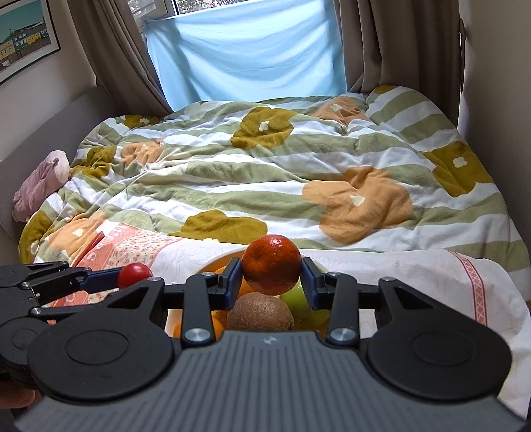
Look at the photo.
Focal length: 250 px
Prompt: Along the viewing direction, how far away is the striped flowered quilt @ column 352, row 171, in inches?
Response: 26.7 inches.

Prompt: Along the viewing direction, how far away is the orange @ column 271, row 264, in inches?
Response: 5.1 inches.

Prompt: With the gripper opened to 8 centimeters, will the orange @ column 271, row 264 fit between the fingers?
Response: Yes.

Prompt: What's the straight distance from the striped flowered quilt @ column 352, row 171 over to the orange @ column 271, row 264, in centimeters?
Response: 61.2 centimeters.

